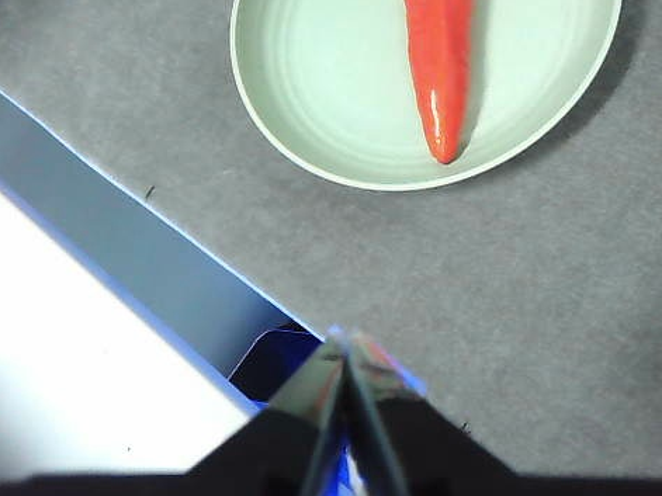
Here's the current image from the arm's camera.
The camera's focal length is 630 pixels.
Operator: Depth reading at pixel column 137, row 360, in cm?
Robot: Roughly 35.8 centimeters.
Operator: Estimate how far from the lens pixel column 218, row 155 is. [cm]
Robot: Roughly 36.6 centimeters.
Operator: What's the depth of pixel column 321, row 196 in this frame, in cm?
Robot: Roughly 34.0 centimeters.
Operator: Checking: how far is pixel column 364, row 41 from my camera right now, in cm?
Robot: Roughly 34.7 centimeters.
Operator: Can you see whether pixel column 390, row 204 or pixel column 544, row 408 is farther from the camera?
Robot: Pixel column 390, row 204.
